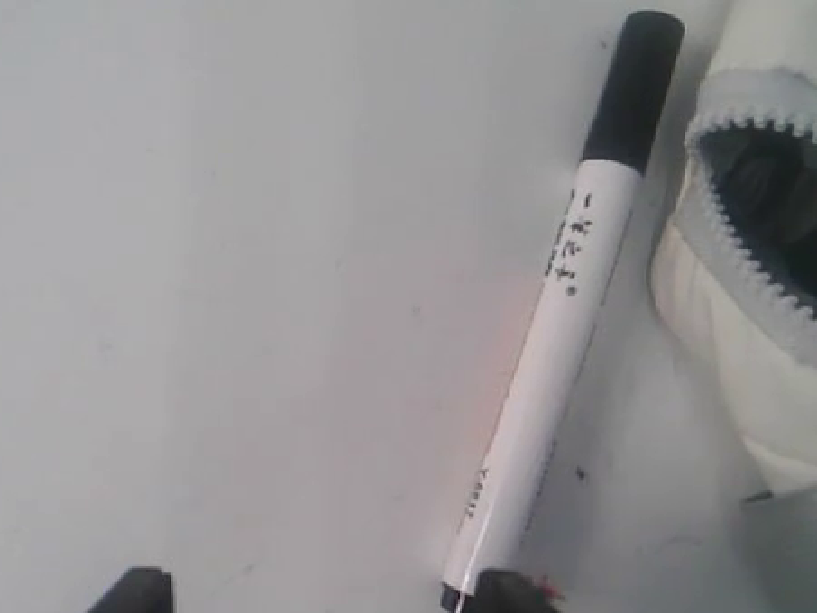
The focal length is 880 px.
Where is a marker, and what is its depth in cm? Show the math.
Position in the image: (554, 356)
Edges: (535, 306), (594, 325)
Apparent span = √((594 - 535)² + (325 - 306)²) = 62 px
Physical span ≈ 1.2 cm
Distance = focal length × physical span / apparent span = 880 × 1.2 / 62 = 17.0 cm
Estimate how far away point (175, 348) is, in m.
0.175
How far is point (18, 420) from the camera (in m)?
0.168
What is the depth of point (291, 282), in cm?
18.0
